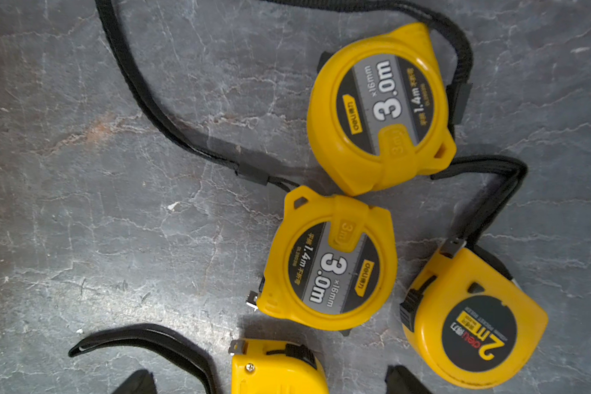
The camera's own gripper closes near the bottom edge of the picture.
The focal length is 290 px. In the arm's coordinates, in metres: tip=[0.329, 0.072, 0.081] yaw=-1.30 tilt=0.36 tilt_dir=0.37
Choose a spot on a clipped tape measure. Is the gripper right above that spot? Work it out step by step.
Clipped tape measure: pixel (381, 138)
Where the gripper would land: (274, 306)
Gap right in the image ≈ 0.045 m
Gap up in the image ≈ 0.082 m
Image right, in the arm's axes = (cos(yaw), sin(yaw)) = (cos(-1.30), sin(-1.30)) = (0.267, -0.964)
Image up, in the arm's axes = (-sin(yaw), cos(yaw)) = (0.964, 0.267)
Move = gap right × image right + gap up × image up = 0.045 × (0.267, -0.964) + 0.082 × (0.964, 0.267) = (0.091, -0.021) m
New position = tip + move = (0.329, 0.072) + (0.091, -0.021) = (0.420, 0.051) m
Length of the move = √(0.091² + (-0.021)²) = 0.093 m
Lined up (within 0.02 m)? 0.093 ≥ 0.02, so no
